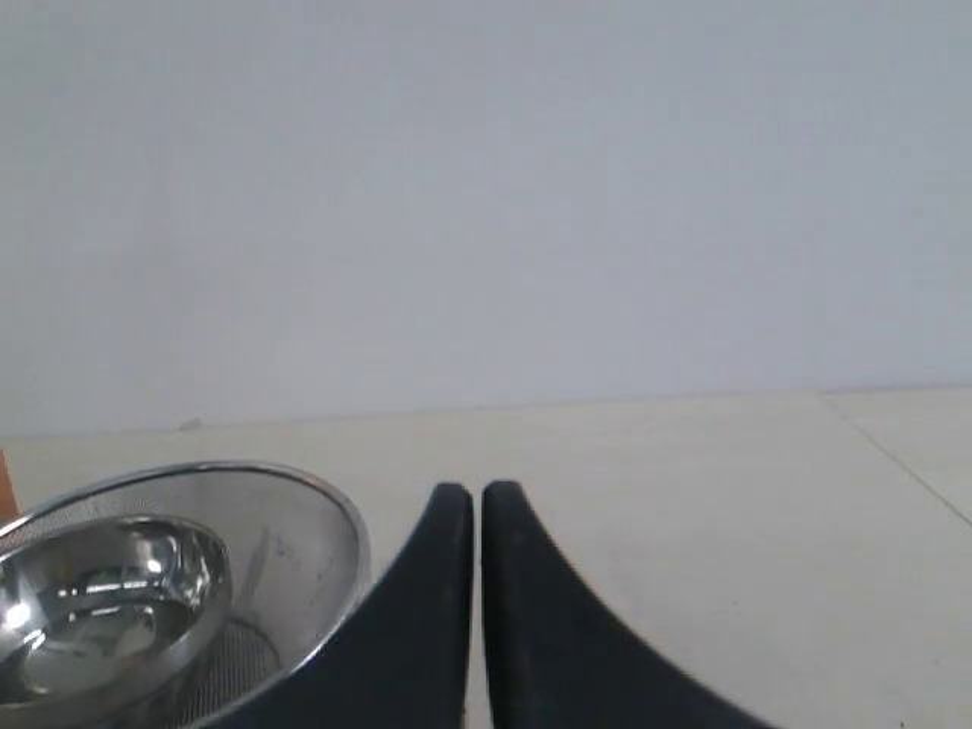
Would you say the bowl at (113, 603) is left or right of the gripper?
Left.
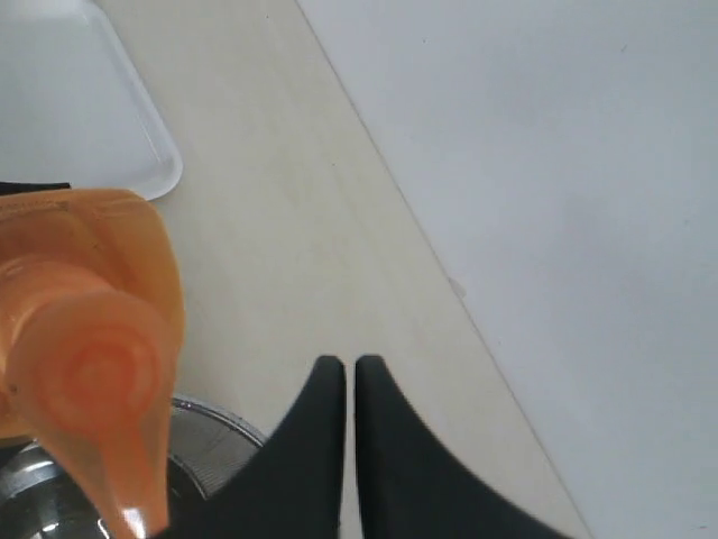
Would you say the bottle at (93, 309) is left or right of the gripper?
Left.
